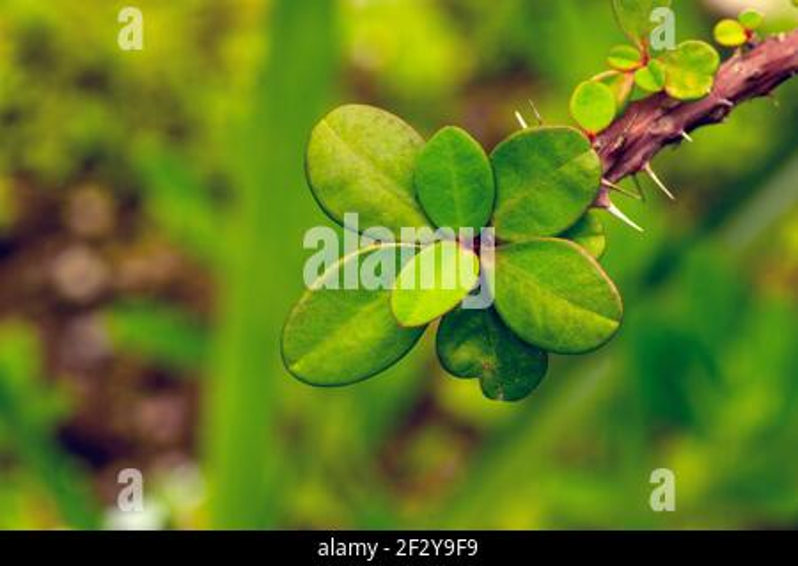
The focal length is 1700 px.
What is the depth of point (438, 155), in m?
0.33
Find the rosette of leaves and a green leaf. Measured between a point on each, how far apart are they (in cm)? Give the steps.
Rosette of leaves: pixel (456, 197), depth ≈ 32.5 cm
Green leaf: pixel (348, 323), depth ≈ 32.6 cm
Difference across the image ≈ 3.2 cm
Depth difference = 32.6 - 32.5 = 0.1 cm
Straight-line distance = sqrt(difference across the image^2 + depth difference^2) = sqrt(3.2^2 + 0.1^2) = 3.2 cm
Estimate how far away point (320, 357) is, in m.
0.33
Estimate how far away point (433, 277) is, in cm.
31.4
